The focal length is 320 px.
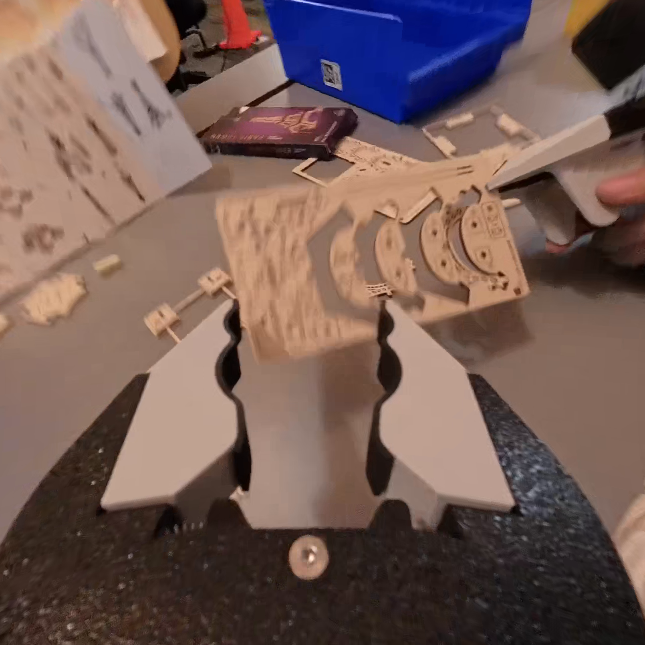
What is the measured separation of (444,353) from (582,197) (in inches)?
6.69

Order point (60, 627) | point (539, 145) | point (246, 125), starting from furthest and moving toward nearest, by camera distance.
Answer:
point (246, 125)
point (539, 145)
point (60, 627)

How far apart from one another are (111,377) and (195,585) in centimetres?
26.3

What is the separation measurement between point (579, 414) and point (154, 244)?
399 mm

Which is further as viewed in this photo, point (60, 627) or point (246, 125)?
point (246, 125)

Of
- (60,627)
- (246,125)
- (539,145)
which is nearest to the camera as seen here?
(60,627)

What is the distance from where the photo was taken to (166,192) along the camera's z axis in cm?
39.9

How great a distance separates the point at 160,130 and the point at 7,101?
137mm

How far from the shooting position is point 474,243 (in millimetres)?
193

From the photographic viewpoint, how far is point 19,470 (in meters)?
0.219

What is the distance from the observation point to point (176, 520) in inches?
2.36

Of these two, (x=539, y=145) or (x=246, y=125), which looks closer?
(x=539, y=145)

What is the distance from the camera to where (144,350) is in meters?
0.269

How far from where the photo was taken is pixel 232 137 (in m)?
0.433

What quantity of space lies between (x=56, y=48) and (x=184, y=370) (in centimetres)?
42.9

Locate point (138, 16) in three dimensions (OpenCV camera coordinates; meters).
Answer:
(-0.202, -0.333, 0.361)

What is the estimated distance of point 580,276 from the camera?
26.1 centimetres

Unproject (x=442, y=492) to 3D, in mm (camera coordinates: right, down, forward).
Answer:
(23, 33, 62)

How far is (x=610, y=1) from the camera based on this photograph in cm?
23.0

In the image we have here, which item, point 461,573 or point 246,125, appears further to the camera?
point 246,125

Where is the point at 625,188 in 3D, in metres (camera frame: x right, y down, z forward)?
(0.169, -0.074, 0.190)

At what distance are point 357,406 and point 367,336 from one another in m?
0.071

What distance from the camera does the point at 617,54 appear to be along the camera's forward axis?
0.241 meters
